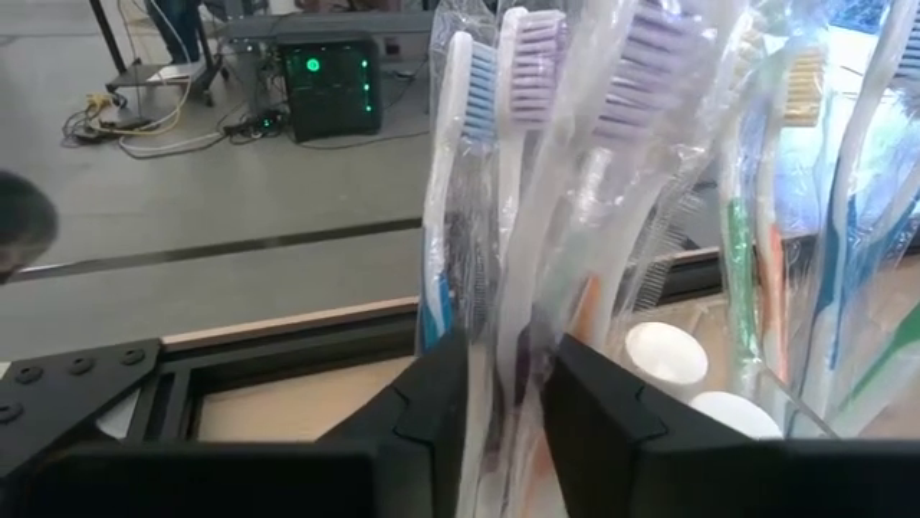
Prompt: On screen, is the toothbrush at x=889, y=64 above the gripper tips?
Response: yes

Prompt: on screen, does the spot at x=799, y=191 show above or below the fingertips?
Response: above

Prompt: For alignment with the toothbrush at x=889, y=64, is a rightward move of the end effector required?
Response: yes

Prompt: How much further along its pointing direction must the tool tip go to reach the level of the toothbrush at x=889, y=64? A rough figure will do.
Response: approximately 7 cm

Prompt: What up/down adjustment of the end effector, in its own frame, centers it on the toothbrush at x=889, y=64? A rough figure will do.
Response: 7 cm up

